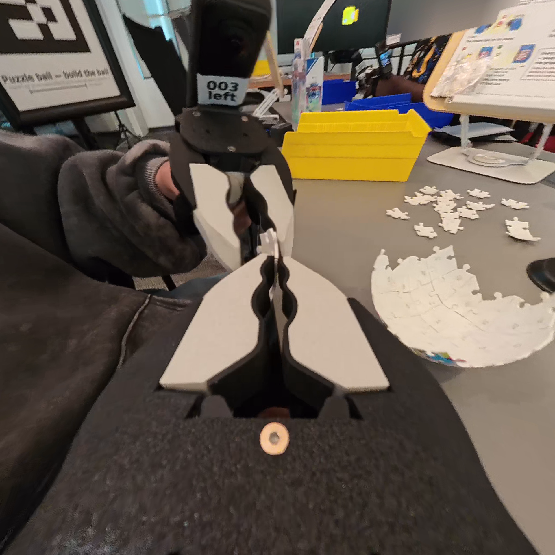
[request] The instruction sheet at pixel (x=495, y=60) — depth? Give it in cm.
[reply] 44.6 cm.
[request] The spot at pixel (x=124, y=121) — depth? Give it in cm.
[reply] 402.9 cm.
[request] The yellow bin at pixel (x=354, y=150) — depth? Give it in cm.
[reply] 48.9 cm.
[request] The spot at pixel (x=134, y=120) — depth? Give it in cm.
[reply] 407.0 cm.
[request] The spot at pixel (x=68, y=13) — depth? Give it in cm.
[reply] 41.1 cm.
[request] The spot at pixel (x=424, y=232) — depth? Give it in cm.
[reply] 37.2 cm.
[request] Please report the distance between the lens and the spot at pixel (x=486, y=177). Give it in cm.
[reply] 50.8 cm.
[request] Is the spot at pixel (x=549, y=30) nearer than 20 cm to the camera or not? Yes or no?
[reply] No.
